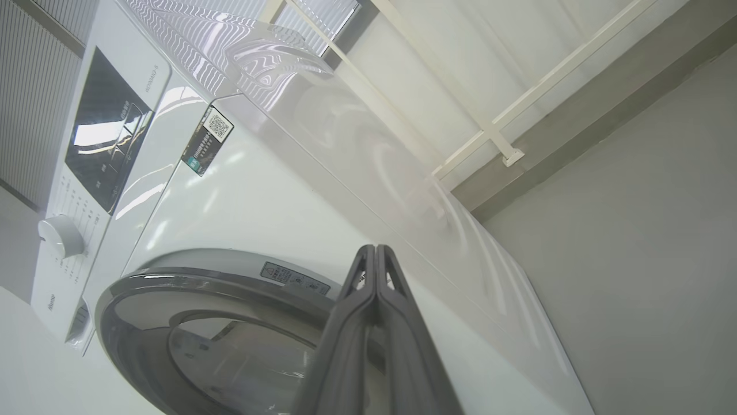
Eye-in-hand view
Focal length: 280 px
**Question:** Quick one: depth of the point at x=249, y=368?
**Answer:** I'd estimate 0.470 m.

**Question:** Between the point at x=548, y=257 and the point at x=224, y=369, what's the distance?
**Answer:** Just about 0.785 m.

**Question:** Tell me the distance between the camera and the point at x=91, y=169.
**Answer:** About 0.285 m.

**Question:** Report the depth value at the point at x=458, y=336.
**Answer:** Roughly 0.293 m.

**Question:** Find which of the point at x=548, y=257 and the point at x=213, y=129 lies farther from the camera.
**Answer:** The point at x=548, y=257 lies farther out.

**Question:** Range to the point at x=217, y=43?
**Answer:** The camera is 0.270 m from the point at x=217, y=43.

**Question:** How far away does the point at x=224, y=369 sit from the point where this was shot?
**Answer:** Depth: 0.456 m.

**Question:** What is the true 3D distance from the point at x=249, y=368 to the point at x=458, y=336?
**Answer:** About 0.368 m apart.

